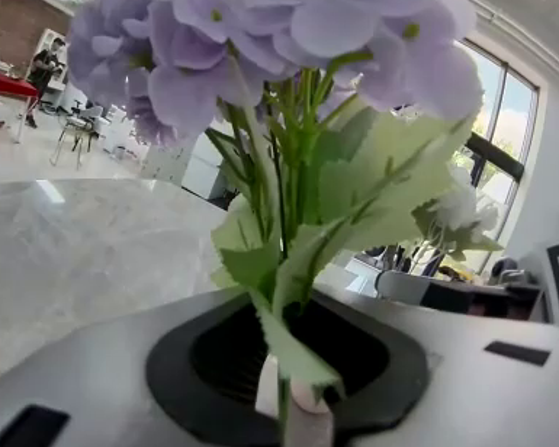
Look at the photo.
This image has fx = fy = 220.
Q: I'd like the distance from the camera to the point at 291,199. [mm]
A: 96 millimetres
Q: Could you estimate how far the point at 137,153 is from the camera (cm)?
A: 343.0 centimetres
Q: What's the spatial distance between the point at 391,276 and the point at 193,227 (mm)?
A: 443 millimetres
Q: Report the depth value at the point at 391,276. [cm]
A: 18.1 centimetres
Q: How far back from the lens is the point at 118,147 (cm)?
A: 343.8 centimetres
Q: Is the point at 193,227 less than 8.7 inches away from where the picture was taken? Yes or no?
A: no
